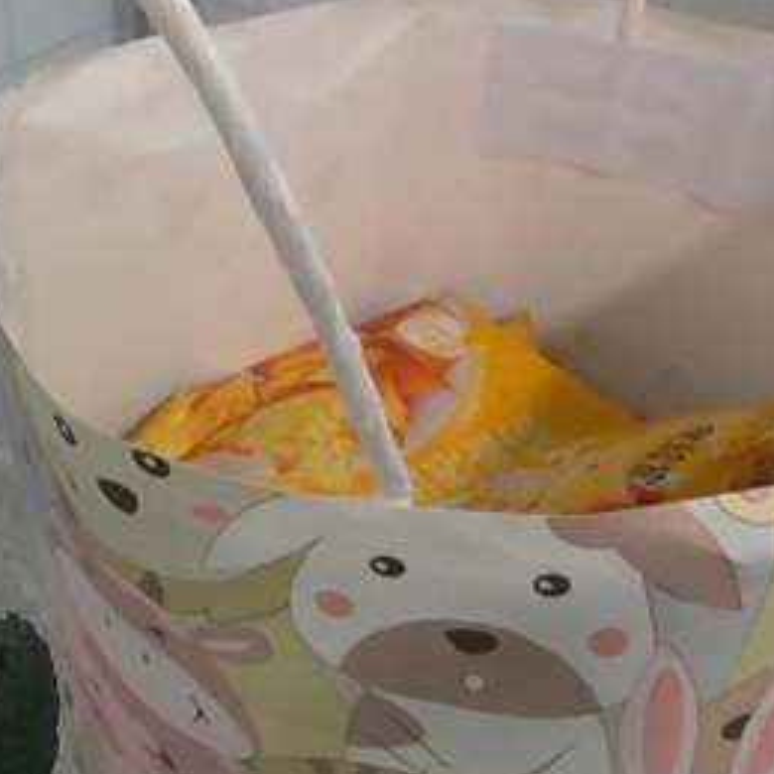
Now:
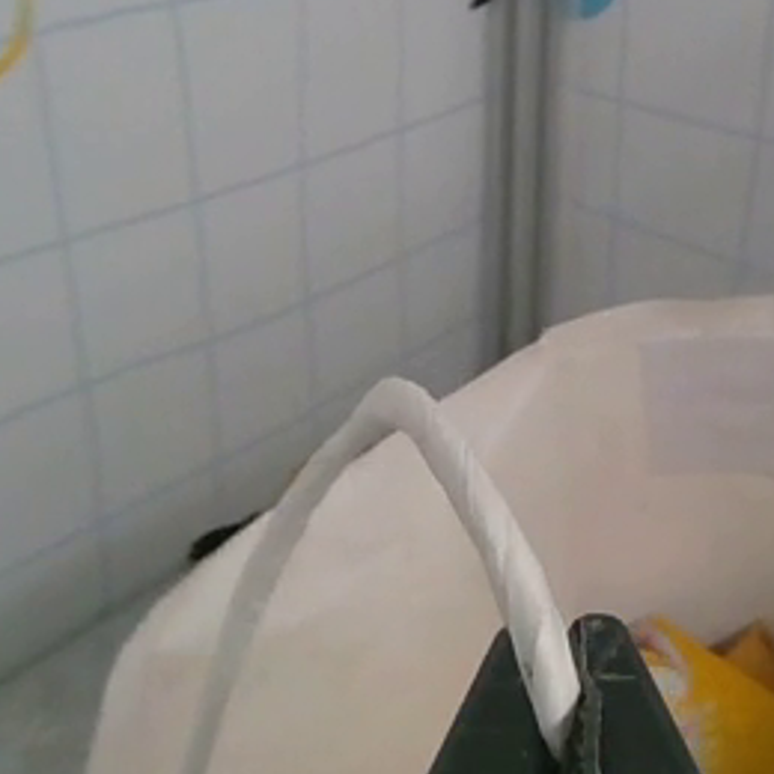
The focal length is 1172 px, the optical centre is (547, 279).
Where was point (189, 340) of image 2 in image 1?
out of view
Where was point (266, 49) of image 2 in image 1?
out of view
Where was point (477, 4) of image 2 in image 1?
out of view
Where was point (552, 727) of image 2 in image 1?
on the gripper
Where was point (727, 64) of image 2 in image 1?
out of view
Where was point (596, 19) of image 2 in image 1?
out of view
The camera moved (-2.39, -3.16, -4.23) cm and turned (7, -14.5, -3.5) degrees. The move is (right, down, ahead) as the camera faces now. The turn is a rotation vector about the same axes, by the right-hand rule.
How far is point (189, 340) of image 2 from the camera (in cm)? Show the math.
Match in image 1: out of view, so can't triangulate
Depth by eye ≈ 59.8 cm
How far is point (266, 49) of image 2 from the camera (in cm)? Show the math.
Match in image 1: out of view, so can't triangulate
Depth by eye ≈ 58.2 cm
